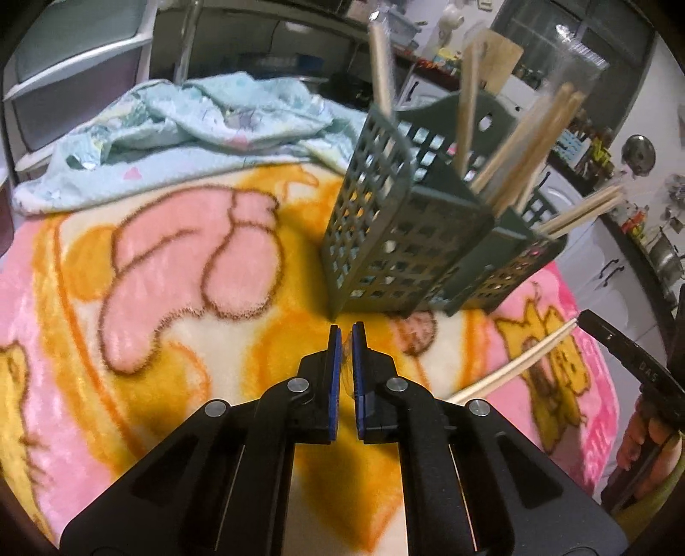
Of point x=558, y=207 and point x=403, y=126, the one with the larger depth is point x=558, y=207.
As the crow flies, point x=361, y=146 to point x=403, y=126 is 3 cm.
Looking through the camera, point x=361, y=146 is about 15 cm away.
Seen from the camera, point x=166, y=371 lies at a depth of 12 cm.
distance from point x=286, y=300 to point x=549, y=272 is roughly 41 cm
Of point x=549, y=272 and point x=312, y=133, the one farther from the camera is point x=549, y=272.
